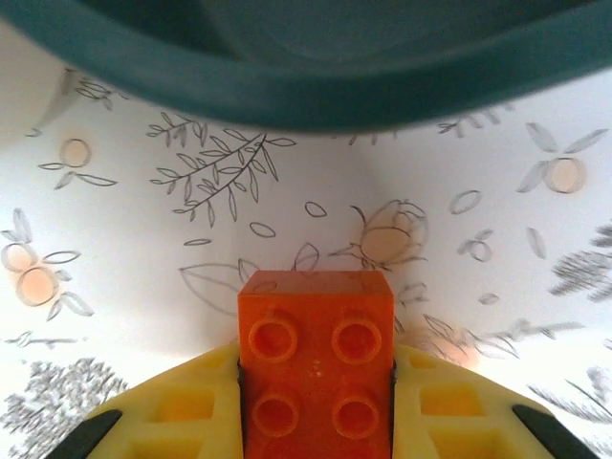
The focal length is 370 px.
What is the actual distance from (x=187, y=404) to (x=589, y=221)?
0.346 ft

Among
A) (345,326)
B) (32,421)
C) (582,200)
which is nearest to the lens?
(345,326)

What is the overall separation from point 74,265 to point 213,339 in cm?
4.7

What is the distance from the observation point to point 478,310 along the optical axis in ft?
0.332

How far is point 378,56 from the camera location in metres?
0.091

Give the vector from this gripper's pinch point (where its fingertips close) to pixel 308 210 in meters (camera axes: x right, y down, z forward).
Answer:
(-0.002, -0.040, 0.008)

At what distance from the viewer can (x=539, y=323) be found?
100mm

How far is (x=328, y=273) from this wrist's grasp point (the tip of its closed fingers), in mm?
24

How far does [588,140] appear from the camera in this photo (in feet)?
0.306

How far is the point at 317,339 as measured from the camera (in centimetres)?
7.7

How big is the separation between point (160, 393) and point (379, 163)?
72 millimetres

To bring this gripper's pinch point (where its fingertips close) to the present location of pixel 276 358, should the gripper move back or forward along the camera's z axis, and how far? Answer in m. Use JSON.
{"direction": "back", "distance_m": 0.018}

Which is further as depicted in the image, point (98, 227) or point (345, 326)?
point (98, 227)

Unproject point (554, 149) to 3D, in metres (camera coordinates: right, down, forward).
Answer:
(0.062, -0.021, 0.094)

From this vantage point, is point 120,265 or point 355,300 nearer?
point 355,300

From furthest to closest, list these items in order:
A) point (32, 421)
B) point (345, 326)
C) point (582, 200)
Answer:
point (32, 421) → point (582, 200) → point (345, 326)

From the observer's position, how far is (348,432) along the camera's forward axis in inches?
2.95

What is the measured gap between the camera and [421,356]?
84mm

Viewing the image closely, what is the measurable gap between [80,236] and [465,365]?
0.116 m

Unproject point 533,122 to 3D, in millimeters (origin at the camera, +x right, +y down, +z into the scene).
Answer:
(57, -27, 94)

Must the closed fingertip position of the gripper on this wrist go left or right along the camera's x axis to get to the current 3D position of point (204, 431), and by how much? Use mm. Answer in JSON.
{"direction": "left", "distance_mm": 18}

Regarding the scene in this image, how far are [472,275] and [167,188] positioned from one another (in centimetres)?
8.7

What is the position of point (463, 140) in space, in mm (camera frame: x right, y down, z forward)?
(40, -23, 96)

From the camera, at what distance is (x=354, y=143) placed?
0.098 meters

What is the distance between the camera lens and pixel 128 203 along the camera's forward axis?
0.105 meters

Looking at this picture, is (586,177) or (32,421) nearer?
(586,177)
